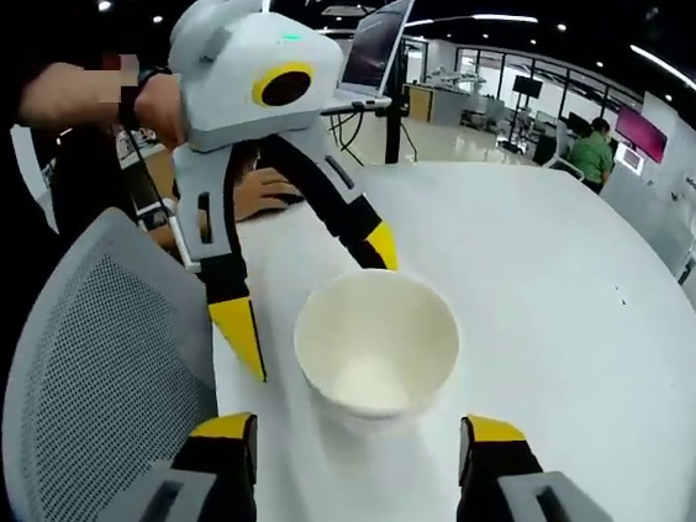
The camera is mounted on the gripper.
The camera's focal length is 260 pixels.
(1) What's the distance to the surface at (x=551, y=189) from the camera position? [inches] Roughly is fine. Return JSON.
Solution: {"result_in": 22}
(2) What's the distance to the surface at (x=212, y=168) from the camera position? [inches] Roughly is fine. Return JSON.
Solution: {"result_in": 5}
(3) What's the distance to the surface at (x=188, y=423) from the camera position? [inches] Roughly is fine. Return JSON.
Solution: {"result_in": 7}
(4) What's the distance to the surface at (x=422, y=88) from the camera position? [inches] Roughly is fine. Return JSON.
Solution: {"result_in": 147}
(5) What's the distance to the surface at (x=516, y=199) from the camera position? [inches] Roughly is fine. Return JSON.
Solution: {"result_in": 19}
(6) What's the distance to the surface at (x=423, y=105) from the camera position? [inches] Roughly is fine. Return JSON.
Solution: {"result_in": 153}
